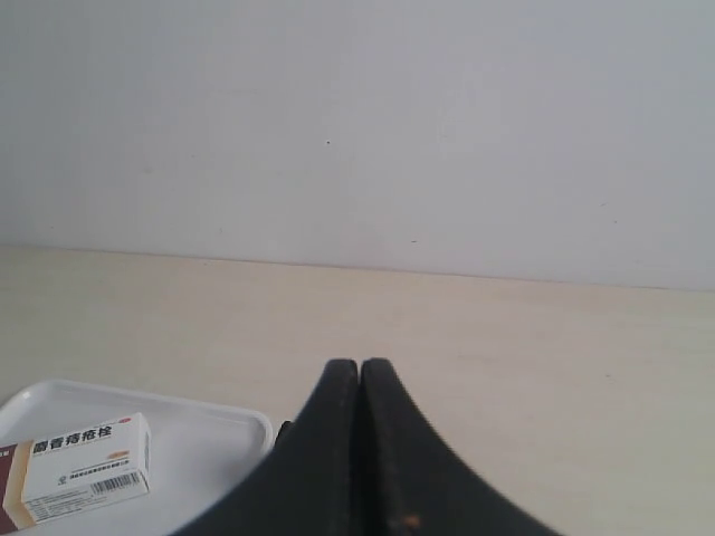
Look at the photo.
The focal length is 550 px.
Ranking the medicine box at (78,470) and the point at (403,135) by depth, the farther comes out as the point at (403,135).
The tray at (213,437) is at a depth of 47.0 centimetres.
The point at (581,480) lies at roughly 40.7 centimetres from the camera.
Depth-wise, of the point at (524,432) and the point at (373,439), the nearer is the point at (373,439).
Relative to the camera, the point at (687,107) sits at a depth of 47.9 centimetres.
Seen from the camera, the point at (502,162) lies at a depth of 55.0 centimetres.
